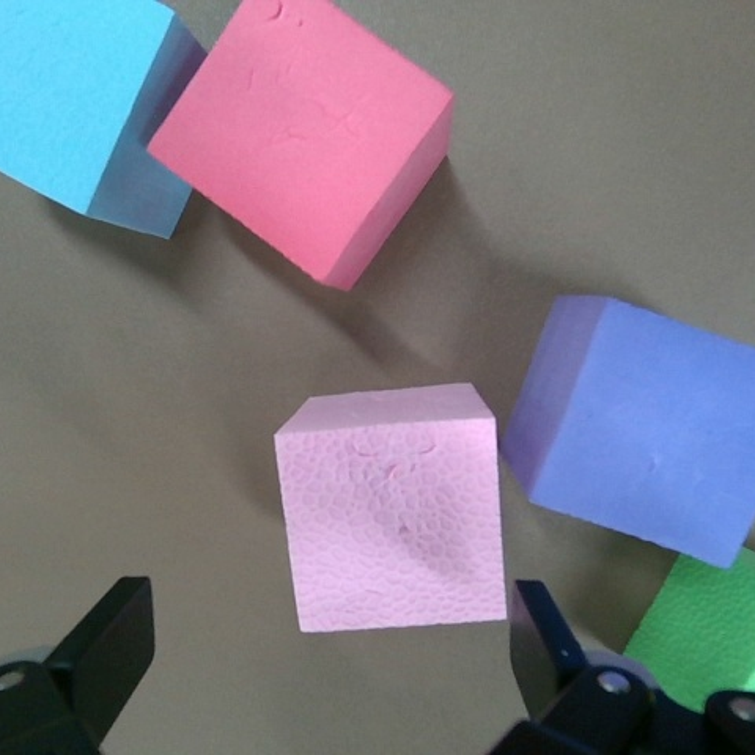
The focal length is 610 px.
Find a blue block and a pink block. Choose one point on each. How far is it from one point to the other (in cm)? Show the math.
Blue block: at (653, 425), depth ≈ 16.4 cm
Pink block: at (307, 126), depth ≈ 15.9 cm
Gap in the image plane ≈ 12.1 cm
Depth gap = 16.4 - 15.9 = 0.5 cm
Total distance = √(gap in the image plane² + depth gap²) = √(12.1² + 0.5²) = 12.1 cm
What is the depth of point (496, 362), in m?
0.223
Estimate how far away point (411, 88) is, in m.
0.156
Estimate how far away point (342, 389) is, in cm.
22.7
